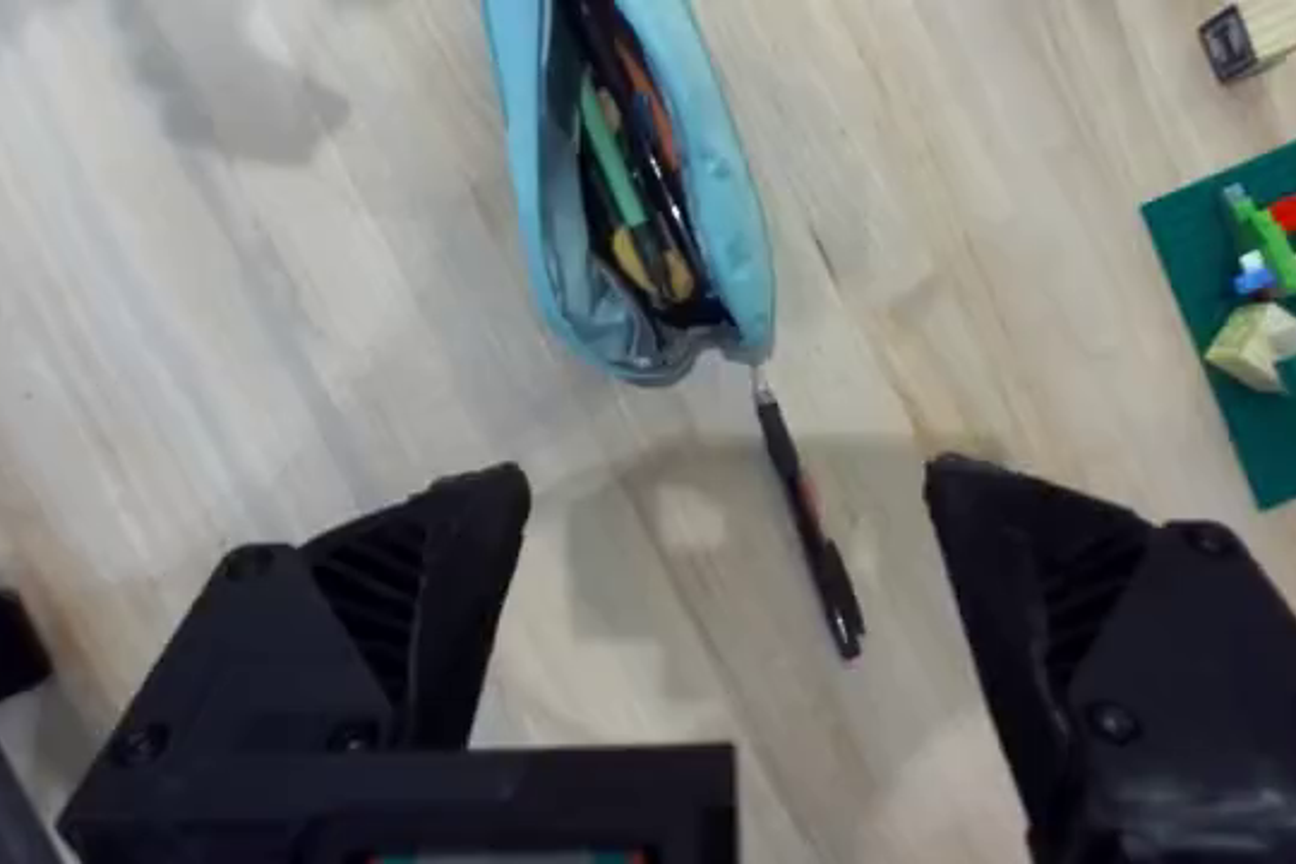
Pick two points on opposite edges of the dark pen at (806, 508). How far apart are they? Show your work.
Physical size ≈ 14.2 cm
Edges: (759, 370), (857, 656)
Size in pixels = √((857 - 759)² + (656 - 370)²) = 302 px
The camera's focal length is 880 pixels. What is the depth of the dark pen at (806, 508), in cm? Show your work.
Distance from the camera = focal length · physical size / size in pixels = 880 · 14.2 / 302 = 41.4 cm
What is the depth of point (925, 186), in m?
0.42
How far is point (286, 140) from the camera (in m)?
0.41
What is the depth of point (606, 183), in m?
0.38
